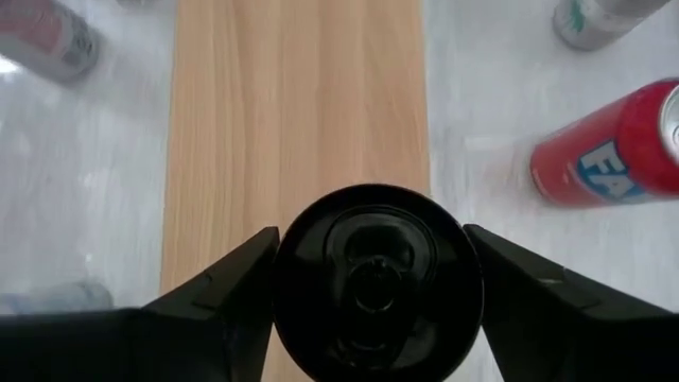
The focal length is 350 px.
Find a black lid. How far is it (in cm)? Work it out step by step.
Location: (378, 284)
Edge pixels: (273, 282), (482, 282)
Size in pixels = 482 − 273 = 209 px
Actual size ≈ 5.5 cm
Depth = focal length × actual size / size in pixels = 350 × 5.5 / 209 = 9.2 cm
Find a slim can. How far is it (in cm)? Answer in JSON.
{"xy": [48, 37], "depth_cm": 27.2}
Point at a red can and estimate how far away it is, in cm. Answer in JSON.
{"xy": [605, 162], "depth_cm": 19.4}
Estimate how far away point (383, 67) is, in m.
0.253
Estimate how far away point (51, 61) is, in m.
0.284
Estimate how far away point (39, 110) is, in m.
0.313
